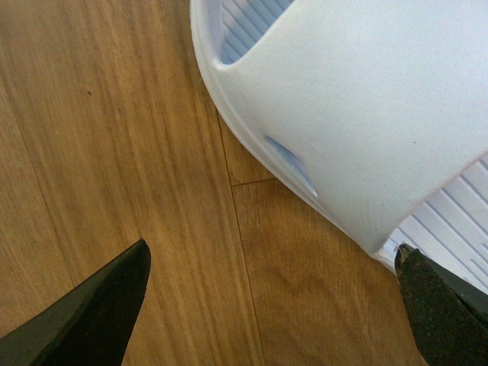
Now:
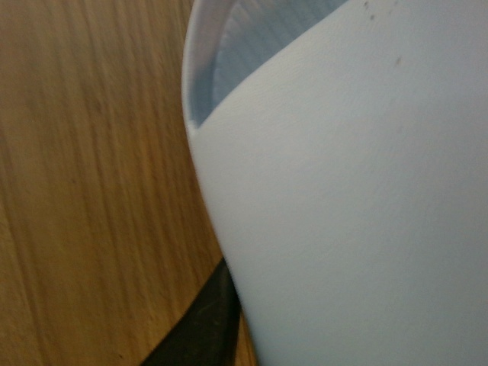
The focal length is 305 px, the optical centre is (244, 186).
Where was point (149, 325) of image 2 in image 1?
[115, 56]
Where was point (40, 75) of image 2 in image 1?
out of view
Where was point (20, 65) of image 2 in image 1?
out of view
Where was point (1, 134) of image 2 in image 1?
out of view
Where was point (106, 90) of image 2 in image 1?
out of view
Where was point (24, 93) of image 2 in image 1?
out of view
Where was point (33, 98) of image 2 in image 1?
out of view
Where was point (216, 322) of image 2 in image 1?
on the gripper
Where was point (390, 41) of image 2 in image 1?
out of view
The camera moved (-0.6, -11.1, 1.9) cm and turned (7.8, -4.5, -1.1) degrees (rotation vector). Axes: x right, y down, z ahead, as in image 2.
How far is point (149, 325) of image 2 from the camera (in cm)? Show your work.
Match in image 1: (115, 56)
Lens distortion: small
Corrected for the turn = (115, 56) rotated by (-7.8, 4.5, 1.1) degrees = (150, 104)
Shift in y = 104 - 325 = -221 px
Pixels from centre = 104 - 186 = -82 px
Depth = (focal length * move down - pixels from centre * move ahead) / shift = (305 * (-11.1) - (-82) * 1.9) / (-221) = (-3385.5 - (-155.8)) / (-221) = -3229.7 / (-221) = 14.6 cm
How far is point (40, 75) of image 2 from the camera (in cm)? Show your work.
Match in image 1: out of view, so can't triangulate
Depth by eye: about 13.8 cm
